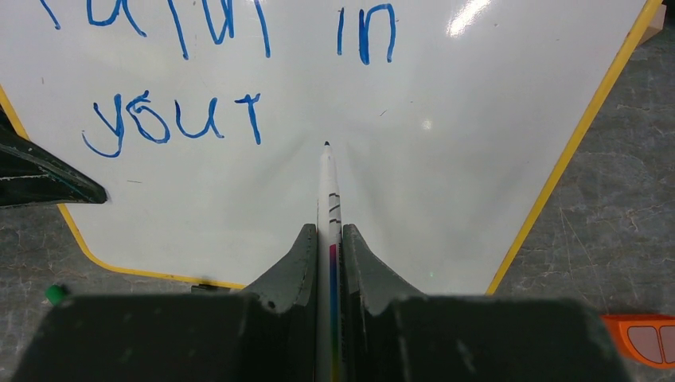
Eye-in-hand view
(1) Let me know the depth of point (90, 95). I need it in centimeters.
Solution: 21 cm
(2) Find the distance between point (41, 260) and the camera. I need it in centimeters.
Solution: 33 cm
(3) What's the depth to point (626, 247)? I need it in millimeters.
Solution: 335 mm
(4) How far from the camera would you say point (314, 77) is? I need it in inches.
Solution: 7 in
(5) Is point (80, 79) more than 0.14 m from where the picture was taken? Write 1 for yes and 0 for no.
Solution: 1
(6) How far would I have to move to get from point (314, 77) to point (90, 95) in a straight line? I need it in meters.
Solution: 0.14 m
